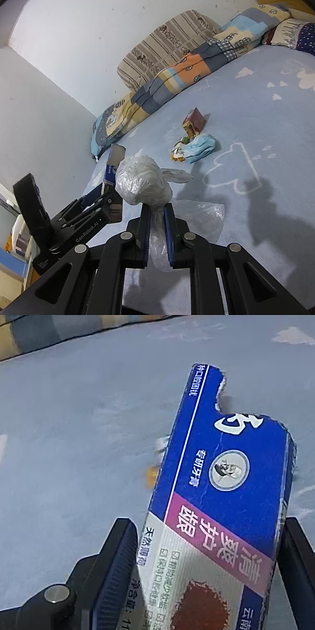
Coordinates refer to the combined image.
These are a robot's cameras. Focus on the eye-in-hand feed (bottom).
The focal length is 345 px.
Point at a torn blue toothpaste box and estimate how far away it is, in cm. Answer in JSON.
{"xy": [225, 512], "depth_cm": 10.4}
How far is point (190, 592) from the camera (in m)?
0.092
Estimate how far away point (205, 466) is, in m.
0.115
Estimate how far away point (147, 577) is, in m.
0.096
